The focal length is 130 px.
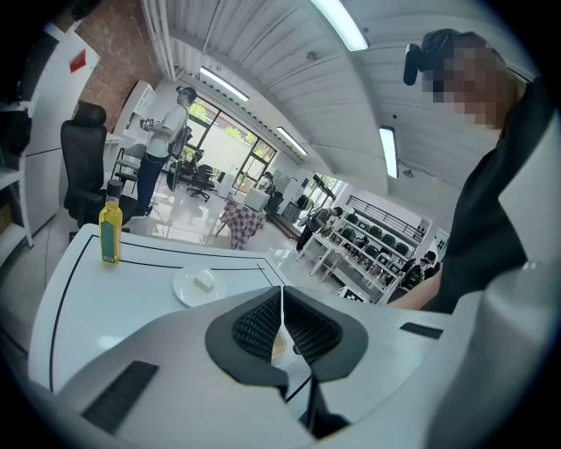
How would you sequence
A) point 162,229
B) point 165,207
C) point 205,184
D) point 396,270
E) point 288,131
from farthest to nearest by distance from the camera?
point 288,131 → point 205,184 → point 396,270 → point 165,207 → point 162,229

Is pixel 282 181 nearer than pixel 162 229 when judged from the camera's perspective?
No

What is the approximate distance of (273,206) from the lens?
5.152 metres

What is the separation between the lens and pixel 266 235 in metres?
3.690

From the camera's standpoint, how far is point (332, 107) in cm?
191.0

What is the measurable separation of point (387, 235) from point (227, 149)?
5.626m

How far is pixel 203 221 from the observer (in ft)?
7.946

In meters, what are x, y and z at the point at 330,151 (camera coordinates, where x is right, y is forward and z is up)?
(1.447, 3.579, 2.107)

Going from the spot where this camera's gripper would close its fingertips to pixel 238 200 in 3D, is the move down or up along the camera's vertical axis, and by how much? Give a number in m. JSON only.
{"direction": "up", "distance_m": 0.384}

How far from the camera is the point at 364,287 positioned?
3299mm

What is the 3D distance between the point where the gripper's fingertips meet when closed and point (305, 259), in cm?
370.0

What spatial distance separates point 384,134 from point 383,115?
16.50 inches

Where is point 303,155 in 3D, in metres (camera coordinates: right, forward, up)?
(0.793, 4.641, 2.470)

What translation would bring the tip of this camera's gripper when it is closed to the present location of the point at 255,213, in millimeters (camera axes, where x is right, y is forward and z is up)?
(-416, 1870, 175)

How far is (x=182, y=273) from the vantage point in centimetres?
34.1

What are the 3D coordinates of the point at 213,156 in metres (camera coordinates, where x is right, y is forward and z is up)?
(-2.436, 4.112, 2.300)

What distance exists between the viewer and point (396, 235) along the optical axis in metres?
2.909

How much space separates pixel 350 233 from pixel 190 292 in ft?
12.510

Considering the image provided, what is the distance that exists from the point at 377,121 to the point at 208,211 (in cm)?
364.9

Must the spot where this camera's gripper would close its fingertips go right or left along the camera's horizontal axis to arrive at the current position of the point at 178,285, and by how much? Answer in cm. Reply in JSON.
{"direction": "left", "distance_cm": 30.2}

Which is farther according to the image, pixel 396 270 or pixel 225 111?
pixel 225 111

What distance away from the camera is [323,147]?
11.901 ft

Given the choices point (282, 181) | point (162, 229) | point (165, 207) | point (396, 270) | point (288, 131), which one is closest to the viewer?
point (162, 229)

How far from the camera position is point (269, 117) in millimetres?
3457

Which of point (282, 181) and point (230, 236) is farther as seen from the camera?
point (282, 181)

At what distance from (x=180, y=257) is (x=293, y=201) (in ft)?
16.606

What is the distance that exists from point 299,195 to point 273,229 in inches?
72.28
